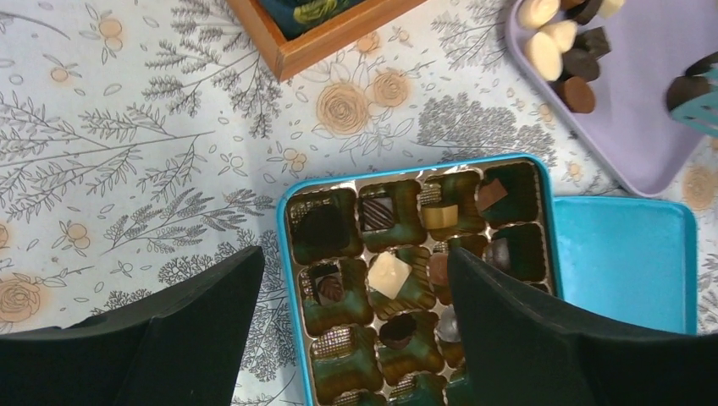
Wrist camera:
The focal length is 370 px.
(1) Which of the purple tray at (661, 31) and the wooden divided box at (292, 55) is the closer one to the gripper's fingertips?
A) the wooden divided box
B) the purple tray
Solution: A) the wooden divided box
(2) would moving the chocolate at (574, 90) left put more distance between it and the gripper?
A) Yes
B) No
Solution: B) No
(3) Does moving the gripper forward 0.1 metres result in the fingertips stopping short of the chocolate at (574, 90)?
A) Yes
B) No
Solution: A) Yes
